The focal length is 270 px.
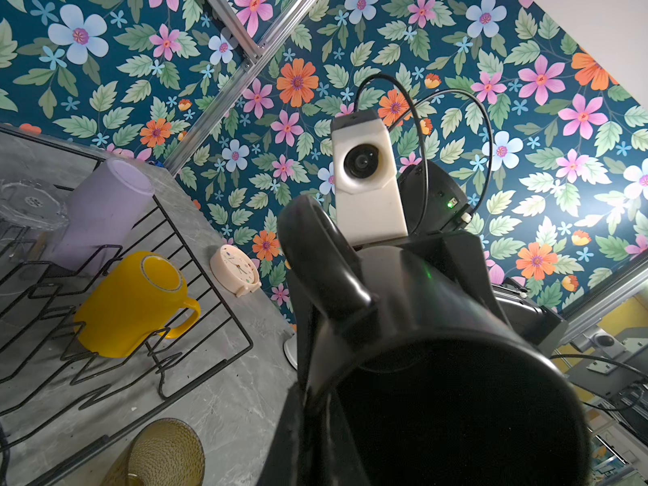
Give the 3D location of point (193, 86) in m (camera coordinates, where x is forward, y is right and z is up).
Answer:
(0.693, -0.337, 0.377)

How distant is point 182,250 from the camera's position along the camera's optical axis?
585 millimetres

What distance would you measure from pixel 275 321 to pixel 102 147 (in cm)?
56.6

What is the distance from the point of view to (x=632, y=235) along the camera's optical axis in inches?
26.11

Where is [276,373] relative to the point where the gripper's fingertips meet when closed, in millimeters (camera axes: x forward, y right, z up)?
(472, -96, -204)

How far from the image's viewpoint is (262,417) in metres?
0.457

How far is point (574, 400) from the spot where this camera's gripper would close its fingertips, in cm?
7.5

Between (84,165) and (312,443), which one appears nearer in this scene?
(312,443)

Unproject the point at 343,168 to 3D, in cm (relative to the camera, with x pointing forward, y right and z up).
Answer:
(16.6, 1.1, 4.2)

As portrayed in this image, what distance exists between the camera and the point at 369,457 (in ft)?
0.405

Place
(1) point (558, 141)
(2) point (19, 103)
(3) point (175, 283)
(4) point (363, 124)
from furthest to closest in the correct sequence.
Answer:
(1) point (558, 141) > (2) point (19, 103) > (3) point (175, 283) > (4) point (363, 124)

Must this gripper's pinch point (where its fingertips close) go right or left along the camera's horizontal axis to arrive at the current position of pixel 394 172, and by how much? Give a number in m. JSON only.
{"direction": "right", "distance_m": 0.047}

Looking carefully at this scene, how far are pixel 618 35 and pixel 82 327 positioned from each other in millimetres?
1096

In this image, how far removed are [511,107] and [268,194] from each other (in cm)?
66.0

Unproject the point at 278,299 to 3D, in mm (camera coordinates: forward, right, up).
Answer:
(823, -143, -162)

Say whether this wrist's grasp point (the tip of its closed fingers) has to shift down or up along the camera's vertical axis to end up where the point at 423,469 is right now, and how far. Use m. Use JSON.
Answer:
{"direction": "down", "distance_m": 0.038}

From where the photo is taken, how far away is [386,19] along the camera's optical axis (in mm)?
717

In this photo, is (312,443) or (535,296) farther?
(535,296)

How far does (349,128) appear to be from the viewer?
6.21 inches

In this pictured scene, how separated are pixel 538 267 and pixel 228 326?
0.757 m

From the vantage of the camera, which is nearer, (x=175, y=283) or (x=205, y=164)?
(x=175, y=283)

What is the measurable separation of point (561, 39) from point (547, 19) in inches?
2.11

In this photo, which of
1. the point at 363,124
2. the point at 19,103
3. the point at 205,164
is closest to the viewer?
the point at 363,124

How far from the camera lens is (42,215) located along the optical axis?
0.250m

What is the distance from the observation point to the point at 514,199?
699mm

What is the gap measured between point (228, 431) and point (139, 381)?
5.61 inches

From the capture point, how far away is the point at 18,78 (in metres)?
0.427
